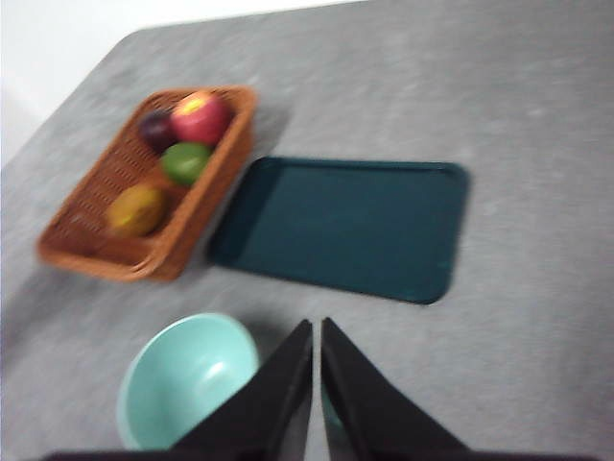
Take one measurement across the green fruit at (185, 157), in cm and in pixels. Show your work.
Physical size ~ 5.3 cm
Edge pixels: (172, 180), (194, 143)
Apparent size = sqrt((194 - 172)**2 + (180 - 143)**2) = 43 px
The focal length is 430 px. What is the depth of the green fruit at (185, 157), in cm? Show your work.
Depth = focal length * physical size / apparent size = 430 * 5.3 / 43 = 53.0 cm
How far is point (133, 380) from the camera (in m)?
0.36
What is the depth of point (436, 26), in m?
0.61
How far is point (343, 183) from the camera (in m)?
0.49
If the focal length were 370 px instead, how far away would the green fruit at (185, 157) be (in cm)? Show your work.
Depth = focal length * physical size / apparent size = 370 * 5.3 / 43 = 45.6 cm
